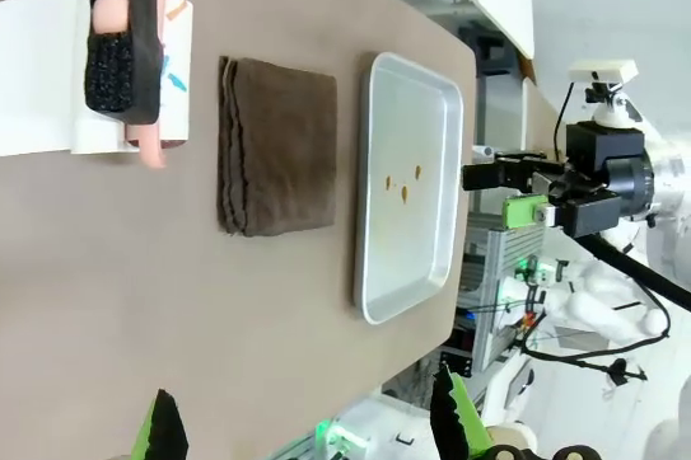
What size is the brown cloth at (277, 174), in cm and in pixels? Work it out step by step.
Real size ≈ 16.8 cm
Edge pixels: (276, 235), (279, 67)
Size in pixels = sqrt((279 - 276)^2 + (235 - 67)^2) = 168 px
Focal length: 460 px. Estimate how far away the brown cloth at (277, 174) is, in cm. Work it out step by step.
Depth = focal length * real size / size in pixels = 460 * 16.8 / 168 = 46.0 cm
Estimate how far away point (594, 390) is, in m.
2.97
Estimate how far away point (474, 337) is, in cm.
193.1
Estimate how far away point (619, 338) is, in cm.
152.5
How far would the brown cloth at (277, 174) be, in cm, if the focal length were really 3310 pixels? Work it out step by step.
Depth = focal length * real size / size in pixels = 3310 * 16.8 / 168 = 331.0 cm
